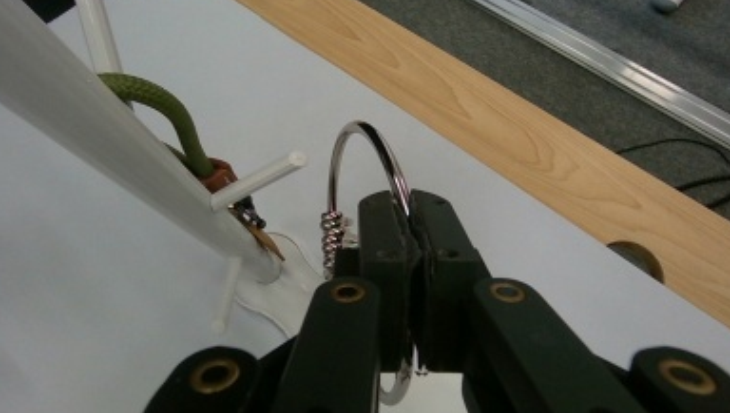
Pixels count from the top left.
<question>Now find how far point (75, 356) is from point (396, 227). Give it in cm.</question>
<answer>Straight line: 30.4 centimeters.</answer>
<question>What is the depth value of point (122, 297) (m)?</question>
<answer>The depth is 0.302 meters.</answer>
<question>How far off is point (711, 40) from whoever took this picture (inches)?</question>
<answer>That's 44.3 inches.</answer>
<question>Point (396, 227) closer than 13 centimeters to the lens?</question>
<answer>Yep.</answer>
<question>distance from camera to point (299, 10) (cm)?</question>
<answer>Around 41.9 centimeters.</answer>
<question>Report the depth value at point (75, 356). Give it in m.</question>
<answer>Its depth is about 0.289 meters.</answer>
